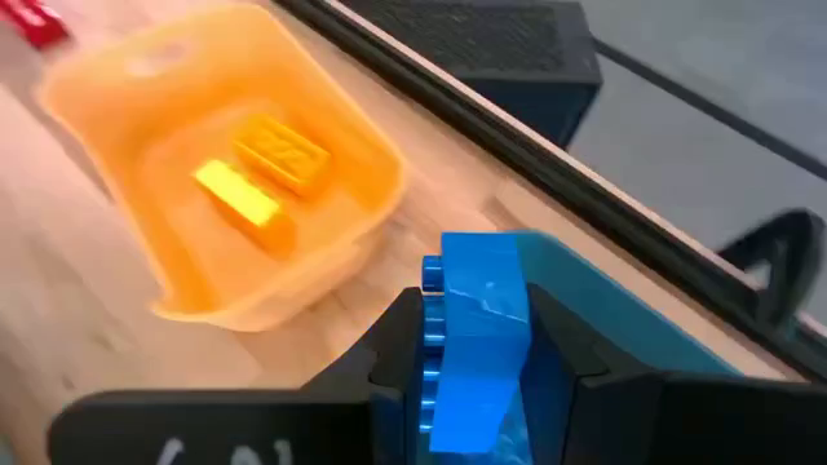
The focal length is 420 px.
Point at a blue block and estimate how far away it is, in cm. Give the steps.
Position in the image: (486, 297)
Opposite edges: (445, 341), (527, 346)
Span in pixels = √((527 − 445)² + (346 − 341)²) = 82 px
Physical span ≈ 1.7 cm
Depth = focal length × physical span ÷ span in pixels = 420 × 1.7 ÷ 82 = 8.7 cm
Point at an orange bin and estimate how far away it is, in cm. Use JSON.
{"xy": [159, 97], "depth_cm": 29.5}
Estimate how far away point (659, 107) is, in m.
1.35
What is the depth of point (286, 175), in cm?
29.2
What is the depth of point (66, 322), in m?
0.26
